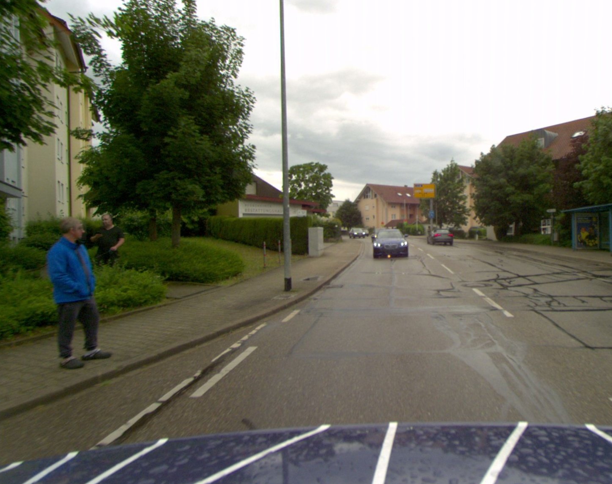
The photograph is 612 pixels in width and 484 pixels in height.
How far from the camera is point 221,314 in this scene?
8199 mm

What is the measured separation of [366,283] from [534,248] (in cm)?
2119

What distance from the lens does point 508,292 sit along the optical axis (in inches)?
375

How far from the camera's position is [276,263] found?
17187mm

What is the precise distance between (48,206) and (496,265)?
26.9 metres

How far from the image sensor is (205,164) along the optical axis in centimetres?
1168

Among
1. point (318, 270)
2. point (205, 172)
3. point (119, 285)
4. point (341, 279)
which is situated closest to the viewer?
point (119, 285)

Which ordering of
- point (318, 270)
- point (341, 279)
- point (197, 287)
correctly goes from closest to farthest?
point (197, 287), point (341, 279), point (318, 270)

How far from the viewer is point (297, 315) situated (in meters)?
7.89

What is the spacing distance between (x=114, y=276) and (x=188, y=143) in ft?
13.9

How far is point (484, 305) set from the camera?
8098 millimetres

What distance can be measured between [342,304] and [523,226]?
2760 cm

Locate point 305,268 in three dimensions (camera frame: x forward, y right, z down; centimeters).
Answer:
(1567, 17, 104)

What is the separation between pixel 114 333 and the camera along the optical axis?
712 cm

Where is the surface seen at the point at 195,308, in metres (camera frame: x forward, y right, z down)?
(8.66, -2.11, 1.36)

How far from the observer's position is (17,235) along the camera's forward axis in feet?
32.5

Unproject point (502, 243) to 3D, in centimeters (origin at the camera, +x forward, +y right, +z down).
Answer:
(3341, 1876, 22)

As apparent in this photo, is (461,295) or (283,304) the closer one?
(283,304)

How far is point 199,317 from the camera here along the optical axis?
8.06m

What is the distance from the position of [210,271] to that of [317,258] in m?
9.29

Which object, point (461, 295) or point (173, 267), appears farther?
point (173, 267)

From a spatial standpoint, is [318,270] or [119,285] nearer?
[119,285]

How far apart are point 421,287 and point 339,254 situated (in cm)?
1174
